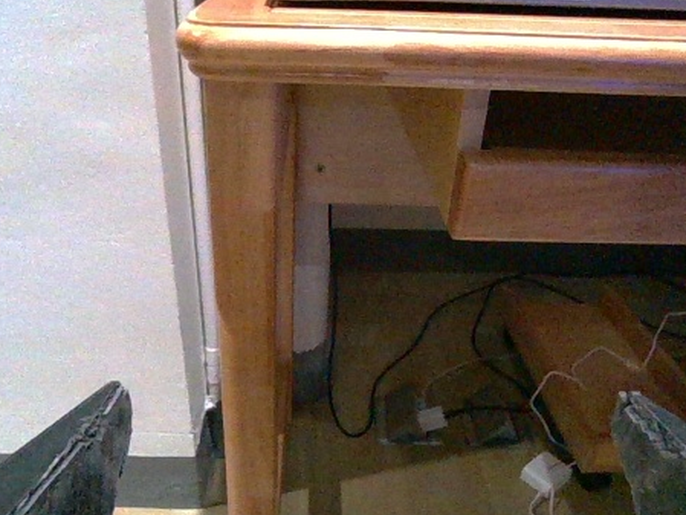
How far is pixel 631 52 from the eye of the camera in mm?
287

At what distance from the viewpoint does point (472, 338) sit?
4.247 ft

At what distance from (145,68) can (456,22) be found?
377 mm

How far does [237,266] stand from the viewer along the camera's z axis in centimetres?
35.8

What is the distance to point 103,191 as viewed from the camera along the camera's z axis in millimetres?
639

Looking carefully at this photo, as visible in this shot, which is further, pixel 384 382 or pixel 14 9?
pixel 384 382

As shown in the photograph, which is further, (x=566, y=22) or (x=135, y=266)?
(x=135, y=266)

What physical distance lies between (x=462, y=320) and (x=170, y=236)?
0.835 meters

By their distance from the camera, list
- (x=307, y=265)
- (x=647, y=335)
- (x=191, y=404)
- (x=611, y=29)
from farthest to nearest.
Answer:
(x=647, y=335), (x=307, y=265), (x=191, y=404), (x=611, y=29)

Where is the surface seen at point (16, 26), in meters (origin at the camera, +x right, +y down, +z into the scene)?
(-0.301, -0.212, 0.553)

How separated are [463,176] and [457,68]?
55 millimetres

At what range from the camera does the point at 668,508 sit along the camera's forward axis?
8.7cm

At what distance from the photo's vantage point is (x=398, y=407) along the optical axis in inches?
43.07

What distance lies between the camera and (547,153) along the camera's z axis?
31.1cm

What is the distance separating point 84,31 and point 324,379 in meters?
0.721

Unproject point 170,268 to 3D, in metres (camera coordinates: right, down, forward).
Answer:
(-0.198, 0.013, 0.692)

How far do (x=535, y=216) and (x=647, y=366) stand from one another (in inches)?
35.25

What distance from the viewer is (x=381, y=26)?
0.283m

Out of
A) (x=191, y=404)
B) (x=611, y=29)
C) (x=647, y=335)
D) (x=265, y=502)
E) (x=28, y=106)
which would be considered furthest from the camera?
(x=647, y=335)

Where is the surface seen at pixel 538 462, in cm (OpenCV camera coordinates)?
(31.3, 32.9, 97.5)

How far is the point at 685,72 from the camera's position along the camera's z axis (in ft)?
0.958

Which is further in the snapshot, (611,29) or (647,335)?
(647,335)
